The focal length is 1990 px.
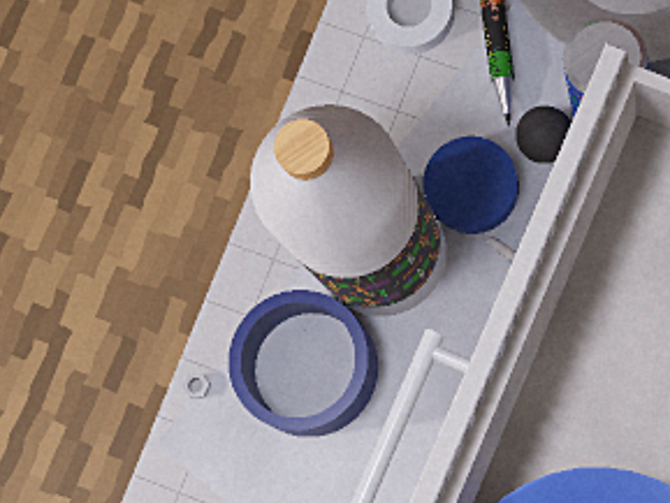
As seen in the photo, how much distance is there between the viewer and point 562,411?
3.635 feet

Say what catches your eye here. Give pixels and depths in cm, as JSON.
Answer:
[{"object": "bottle", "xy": [348, 209], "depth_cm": 111.2}]

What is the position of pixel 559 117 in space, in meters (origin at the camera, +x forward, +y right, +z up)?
(1.333, 0.151, 0.090)

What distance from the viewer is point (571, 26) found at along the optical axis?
136.3cm

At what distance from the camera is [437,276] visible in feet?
4.416

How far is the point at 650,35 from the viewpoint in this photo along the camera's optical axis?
4.446ft

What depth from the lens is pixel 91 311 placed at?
221.6 cm

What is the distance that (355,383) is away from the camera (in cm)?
130.8

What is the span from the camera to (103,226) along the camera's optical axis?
7.323ft

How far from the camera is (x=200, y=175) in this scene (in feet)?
7.299
